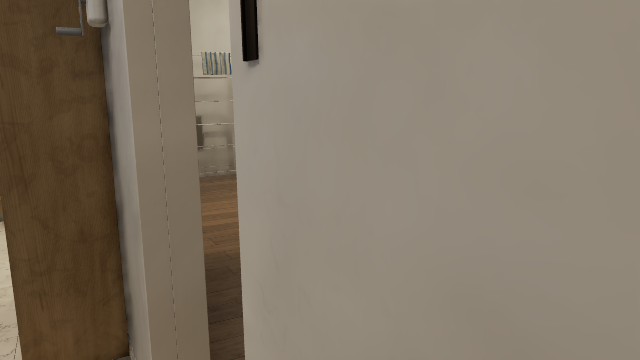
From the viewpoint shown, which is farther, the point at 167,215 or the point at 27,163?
the point at 27,163

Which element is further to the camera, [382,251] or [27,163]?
[27,163]

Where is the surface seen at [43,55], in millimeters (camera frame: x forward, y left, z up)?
(1453, 818, 368)

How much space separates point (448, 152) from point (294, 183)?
17.2 cm

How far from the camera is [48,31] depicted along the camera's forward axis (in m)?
1.450

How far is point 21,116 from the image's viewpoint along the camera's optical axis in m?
1.449

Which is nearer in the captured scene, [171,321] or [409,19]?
[409,19]

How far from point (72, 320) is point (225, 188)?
3.130m

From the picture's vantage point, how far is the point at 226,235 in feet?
10.284

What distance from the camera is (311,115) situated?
1.108ft

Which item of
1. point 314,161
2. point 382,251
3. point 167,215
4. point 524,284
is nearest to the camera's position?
point 524,284

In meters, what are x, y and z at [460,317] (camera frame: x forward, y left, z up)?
(0.224, -0.064, -0.063)

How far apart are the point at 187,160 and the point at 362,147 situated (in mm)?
886

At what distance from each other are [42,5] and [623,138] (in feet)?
5.398

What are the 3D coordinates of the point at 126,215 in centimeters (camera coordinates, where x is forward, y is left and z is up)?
(142.0, 56.0, -10.3)

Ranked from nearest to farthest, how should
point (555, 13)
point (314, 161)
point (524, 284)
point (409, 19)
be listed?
point (555, 13) < point (524, 284) < point (409, 19) < point (314, 161)

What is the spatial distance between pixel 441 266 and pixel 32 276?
5.333 feet

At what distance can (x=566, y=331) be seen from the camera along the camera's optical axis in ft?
0.576

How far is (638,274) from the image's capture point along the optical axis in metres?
0.151

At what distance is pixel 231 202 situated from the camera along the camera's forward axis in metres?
4.090

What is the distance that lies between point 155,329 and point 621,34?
1156mm

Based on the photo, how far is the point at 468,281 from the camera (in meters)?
0.217

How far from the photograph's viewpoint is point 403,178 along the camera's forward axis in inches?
9.93
